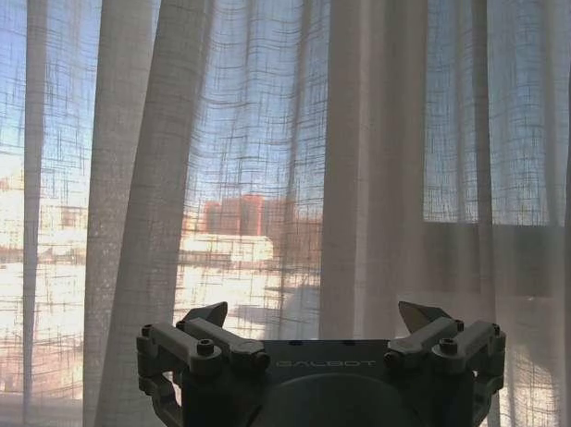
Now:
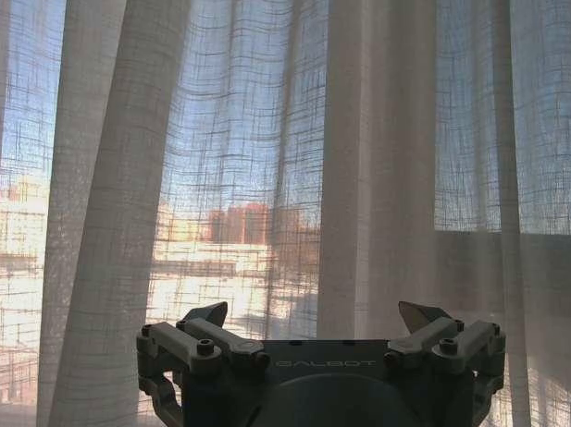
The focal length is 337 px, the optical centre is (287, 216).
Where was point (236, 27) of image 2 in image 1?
[251, 44]
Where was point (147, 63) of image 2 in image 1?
[176, 77]
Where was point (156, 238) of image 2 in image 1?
[185, 229]
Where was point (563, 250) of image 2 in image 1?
[528, 239]
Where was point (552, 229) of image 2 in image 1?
[519, 221]
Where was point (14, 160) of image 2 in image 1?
[56, 160]
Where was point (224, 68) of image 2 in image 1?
[241, 81]
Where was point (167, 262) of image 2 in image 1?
[193, 250]
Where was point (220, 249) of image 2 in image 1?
[239, 238]
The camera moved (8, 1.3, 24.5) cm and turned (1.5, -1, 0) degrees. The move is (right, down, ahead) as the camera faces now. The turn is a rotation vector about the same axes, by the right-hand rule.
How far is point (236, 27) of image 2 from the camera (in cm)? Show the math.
Same point in image 1: (251, 44)
Lens distortion: small
Without the rotation = (251, 44) rotated by (-1.5, 1, 0) degrees = (257, 55)
Shift in y = 55 - 27 = 28 px
Pixels from centre = 55 - 216 = -161 px
Depth = (focal length · move down - pixels from centre · move ahead) / shift = (337 · 1.3 - (-161) · 24.5) / 28 = (438.1 - (-3944.5)) / 28 = 4382.6 / 28 = 156.5 cm
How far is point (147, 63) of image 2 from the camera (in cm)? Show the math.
Same point in image 1: (176, 77)
Lens distortion: small
Without the rotation = (176, 77) rotated by (-1.5, 1, 0) degrees = (184, 88)
Shift in x = 184 - 147 = 37 px
Pixels from centre = 184 - 287 = -103 px
Depth = (focal length · move right - pixels from centre · move ahead) / shift = (337 · 8 - (-103) · 24.5) / 37 = (2696 - (-2523.5)) / 37 = 5219.5 / 37 = 141.1 cm
